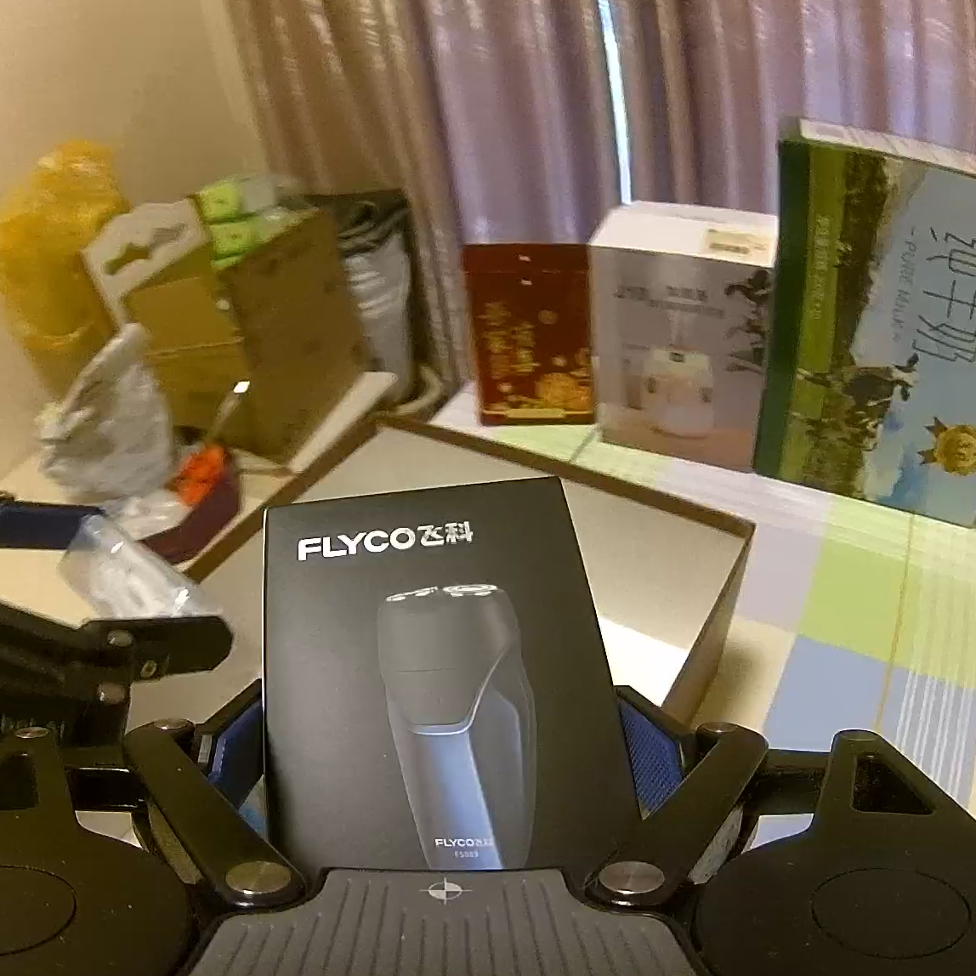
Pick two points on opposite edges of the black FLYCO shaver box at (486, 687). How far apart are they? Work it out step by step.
True size ~ 6.6 cm
Opposite edges: (264, 709), (609, 676)
Size in pixels = sqrt((609 - 264)**2 + (709 - 676)**2) = 347 px
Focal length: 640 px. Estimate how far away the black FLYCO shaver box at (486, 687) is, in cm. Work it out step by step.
Distance from the camera = focal length * true size / size in pixels = 640 * 6.6 / 347 = 12.2 cm
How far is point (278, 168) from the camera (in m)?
1.540
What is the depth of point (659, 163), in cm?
106.3
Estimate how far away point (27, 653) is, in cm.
12.7
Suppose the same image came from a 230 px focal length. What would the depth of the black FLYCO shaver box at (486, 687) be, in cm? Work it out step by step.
Distance from the camera = focal length * true size / size in pixels = 230 * 6.6 / 347 = 4.4 cm
